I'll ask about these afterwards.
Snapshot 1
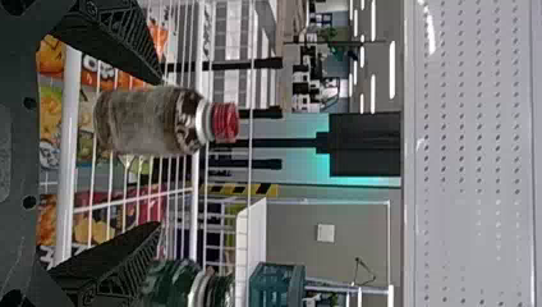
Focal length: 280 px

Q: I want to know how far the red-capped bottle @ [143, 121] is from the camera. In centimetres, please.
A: 25.2 cm
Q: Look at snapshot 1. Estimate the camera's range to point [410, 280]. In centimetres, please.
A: 41.1 cm
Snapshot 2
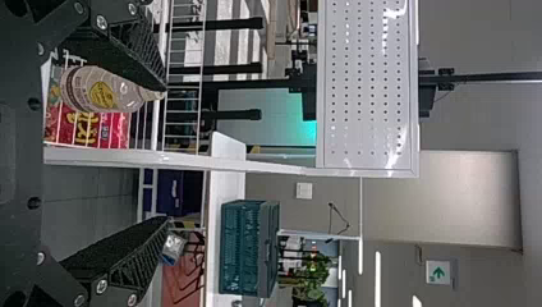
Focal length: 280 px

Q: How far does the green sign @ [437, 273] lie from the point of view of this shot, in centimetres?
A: 270.9 cm
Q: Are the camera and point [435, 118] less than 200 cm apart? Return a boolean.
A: false
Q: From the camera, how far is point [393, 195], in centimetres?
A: 208.2 cm
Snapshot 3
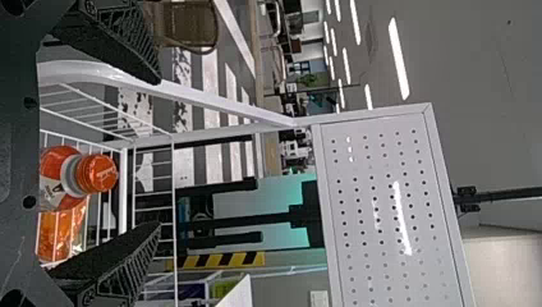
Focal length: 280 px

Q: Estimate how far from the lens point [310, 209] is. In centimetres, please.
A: 133.0 cm
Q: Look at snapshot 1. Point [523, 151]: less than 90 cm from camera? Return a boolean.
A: true
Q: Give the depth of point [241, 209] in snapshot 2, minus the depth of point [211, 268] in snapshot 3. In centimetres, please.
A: -69.3 cm
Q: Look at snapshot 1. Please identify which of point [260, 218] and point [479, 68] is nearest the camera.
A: point [479, 68]
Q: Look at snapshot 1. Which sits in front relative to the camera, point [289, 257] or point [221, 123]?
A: point [221, 123]
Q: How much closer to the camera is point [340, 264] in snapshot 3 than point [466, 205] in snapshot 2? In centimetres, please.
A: 159.3 cm
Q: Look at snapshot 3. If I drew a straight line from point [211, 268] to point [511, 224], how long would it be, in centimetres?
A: 223.1 cm
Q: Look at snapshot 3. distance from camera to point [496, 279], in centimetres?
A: 176.4 cm
